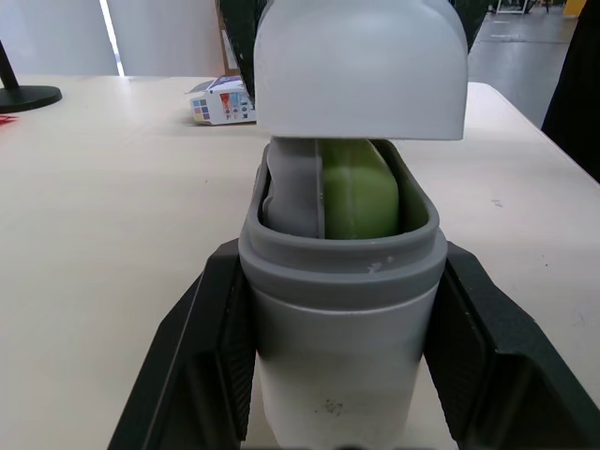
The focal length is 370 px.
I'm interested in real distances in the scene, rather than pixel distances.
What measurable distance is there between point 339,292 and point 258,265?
1.6 cm

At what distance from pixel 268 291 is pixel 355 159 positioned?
2.9 centimetres

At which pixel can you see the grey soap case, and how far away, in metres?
[341,308], 0.064 metres

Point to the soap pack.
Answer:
[223,100]

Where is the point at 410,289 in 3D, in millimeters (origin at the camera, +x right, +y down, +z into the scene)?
(19, 11, 64)

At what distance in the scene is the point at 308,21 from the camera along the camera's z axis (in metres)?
0.06

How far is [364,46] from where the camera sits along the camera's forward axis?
0.199ft

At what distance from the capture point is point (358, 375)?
0.240 ft

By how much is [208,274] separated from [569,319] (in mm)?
145

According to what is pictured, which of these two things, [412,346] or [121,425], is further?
[412,346]

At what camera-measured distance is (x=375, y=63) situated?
2.41 inches

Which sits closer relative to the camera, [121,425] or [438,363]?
[121,425]

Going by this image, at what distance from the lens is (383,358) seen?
0.234ft

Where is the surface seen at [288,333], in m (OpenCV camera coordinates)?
(-0.003, 0.021, 0.071)

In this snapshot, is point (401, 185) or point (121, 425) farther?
point (401, 185)

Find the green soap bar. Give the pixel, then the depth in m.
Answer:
(361, 192), 0.068 m

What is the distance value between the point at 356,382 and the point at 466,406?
0.02 m

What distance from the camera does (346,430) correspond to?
0.269ft

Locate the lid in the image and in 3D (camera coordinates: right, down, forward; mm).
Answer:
(361, 66), at (10, -27, 61)

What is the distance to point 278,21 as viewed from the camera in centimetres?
6.4

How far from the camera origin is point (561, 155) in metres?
0.30
